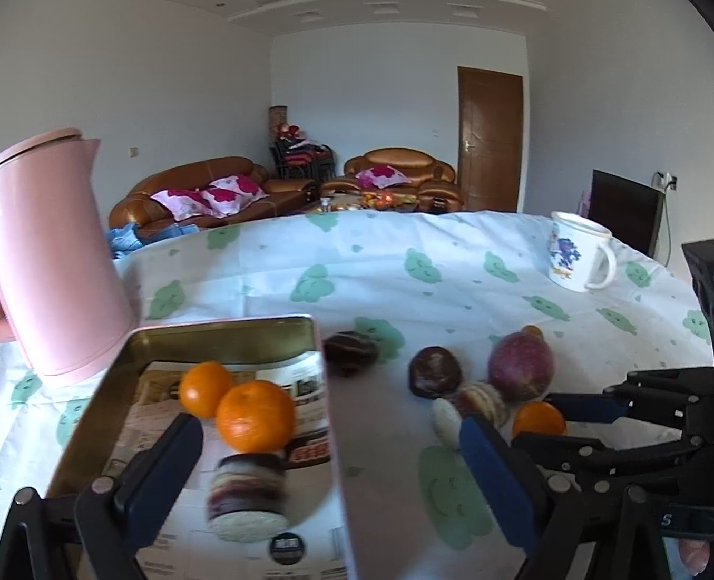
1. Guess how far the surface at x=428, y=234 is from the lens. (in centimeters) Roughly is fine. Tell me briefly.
Its depth is about 44 cm.
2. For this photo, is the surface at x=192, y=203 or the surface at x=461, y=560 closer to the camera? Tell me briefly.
The nearer one is the surface at x=461, y=560.
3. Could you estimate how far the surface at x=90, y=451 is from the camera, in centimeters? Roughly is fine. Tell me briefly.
12 cm or so.
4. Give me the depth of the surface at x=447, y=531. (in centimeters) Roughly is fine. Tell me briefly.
It's about 13 cm away.
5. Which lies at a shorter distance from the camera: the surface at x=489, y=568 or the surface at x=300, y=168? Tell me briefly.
The surface at x=489, y=568 is closest.
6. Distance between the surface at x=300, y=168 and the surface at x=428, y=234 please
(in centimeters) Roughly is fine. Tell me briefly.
Around 379 cm.
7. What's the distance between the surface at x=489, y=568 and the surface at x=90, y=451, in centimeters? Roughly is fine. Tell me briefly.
Approximately 23 cm.
